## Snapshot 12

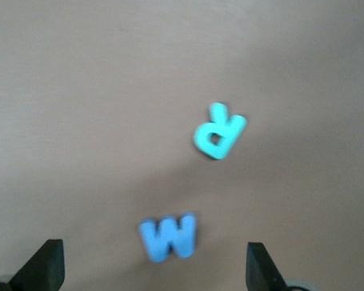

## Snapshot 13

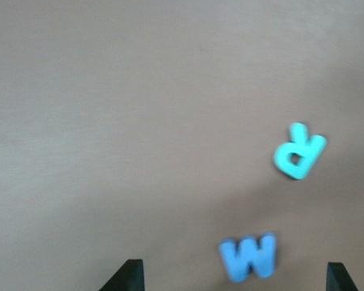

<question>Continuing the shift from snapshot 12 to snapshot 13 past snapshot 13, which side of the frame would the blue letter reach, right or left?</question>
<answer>Right</answer>
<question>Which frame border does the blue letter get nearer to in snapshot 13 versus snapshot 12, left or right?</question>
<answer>Right</answer>
